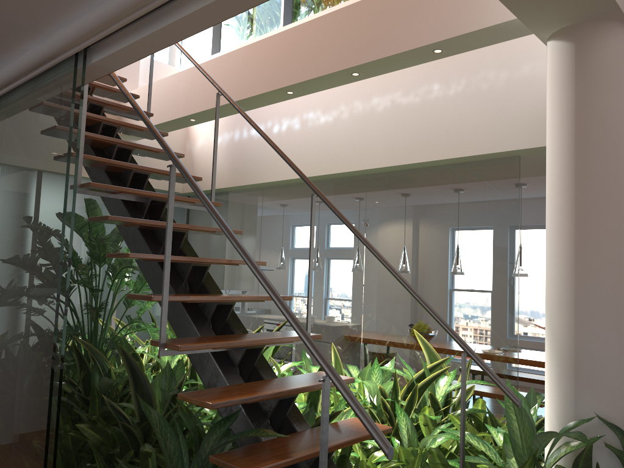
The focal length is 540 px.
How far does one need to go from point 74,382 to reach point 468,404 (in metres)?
2.49

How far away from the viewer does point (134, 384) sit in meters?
2.55

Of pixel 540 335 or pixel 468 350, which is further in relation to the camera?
pixel 540 335

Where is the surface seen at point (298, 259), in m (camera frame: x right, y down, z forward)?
(-0.12, 0.22, 4.65)

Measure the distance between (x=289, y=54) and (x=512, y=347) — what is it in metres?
2.37

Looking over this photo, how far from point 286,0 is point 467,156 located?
320 centimetres

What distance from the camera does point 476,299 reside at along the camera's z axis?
3535mm

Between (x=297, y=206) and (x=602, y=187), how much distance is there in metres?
2.83

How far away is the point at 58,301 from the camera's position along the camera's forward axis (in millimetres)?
2075

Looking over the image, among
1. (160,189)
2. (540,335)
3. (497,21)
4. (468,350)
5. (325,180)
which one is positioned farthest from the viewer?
(540,335)

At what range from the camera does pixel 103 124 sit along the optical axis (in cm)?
323

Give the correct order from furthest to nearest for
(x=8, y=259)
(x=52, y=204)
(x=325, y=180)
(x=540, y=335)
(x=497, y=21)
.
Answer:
1. (x=540, y=335)
2. (x=325, y=180)
3. (x=497, y=21)
4. (x=8, y=259)
5. (x=52, y=204)

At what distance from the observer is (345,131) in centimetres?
422

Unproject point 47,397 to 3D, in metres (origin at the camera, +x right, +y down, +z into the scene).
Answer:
(-1.01, 0.62, 2.05)

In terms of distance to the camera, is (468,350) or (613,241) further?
(613,241)

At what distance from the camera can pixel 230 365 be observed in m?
2.20

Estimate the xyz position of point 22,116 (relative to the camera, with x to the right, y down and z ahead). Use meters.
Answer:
(-1.33, -0.54, 2.48)

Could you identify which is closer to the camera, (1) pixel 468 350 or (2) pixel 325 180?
(1) pixel 468 350

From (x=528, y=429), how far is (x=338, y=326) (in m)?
2.22

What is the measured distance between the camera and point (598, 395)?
84.9 inches

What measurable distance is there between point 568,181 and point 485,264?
1.30 m

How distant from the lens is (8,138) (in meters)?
2.59

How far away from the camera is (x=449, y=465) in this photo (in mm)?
2325
